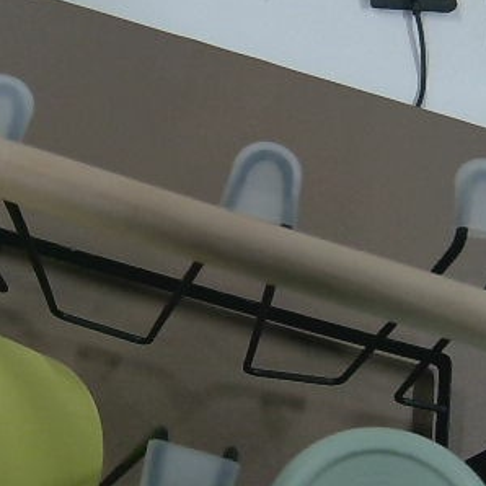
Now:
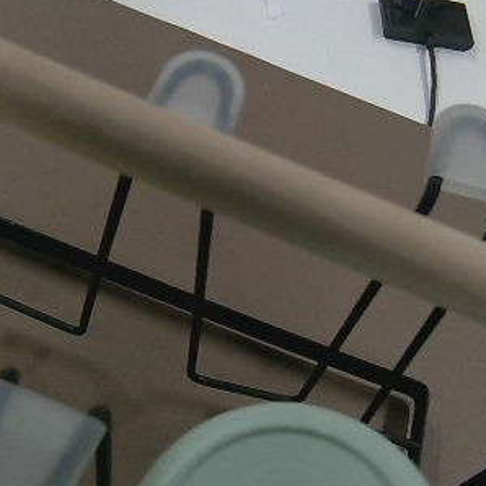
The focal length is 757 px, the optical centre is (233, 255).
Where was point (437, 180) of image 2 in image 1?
[464, 229]
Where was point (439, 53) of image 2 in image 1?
[425, 17]
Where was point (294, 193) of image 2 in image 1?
[364, 277]
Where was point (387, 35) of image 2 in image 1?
[374, 4]
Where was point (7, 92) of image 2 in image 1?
[136, 220]
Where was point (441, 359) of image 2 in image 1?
hidden
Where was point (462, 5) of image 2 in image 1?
out of view
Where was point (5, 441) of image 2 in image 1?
out of view
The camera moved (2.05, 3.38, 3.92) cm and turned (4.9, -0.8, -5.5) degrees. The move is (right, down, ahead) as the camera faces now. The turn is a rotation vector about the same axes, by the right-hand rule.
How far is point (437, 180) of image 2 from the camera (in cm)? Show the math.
In image 1: (464, 229)
Lens distortion: small
With the camera's turn undone = (464, 229) rotated by (-4.9, 0.8, 5.5) degrees = (474, 317)
Parallax in y = 317 − 180 = 137 px
Pixels from centre = 317 − 255 = 62 px
Depth = (focal length × move down − pixels from centre × move ahead) / parallax = (757 × 3.38 − 62 × 3.92) / 137 = (2558.66 − 243.04) / 137 = 2315.62 / 137 = 16.9 cm
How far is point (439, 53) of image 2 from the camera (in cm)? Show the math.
In image 1: (425, 17)
Lens distortion: small
With the camera's turn undone = (425, 17) rotated by (-4.9, 0.8, 5.5) degrees = (450, 105)
Parallax in y = 105 − 53 = 52 px
Pixels from centre = 105 − 255 = -150 px
Depth = (focal length × move down − pixels from centre × move ahead) / parallax = (757 × 3.38 − (-150) × 3.92) / 52 = (2558.66 − (-588)) / 52 = 3146.66 / 52 = 60.5 cm
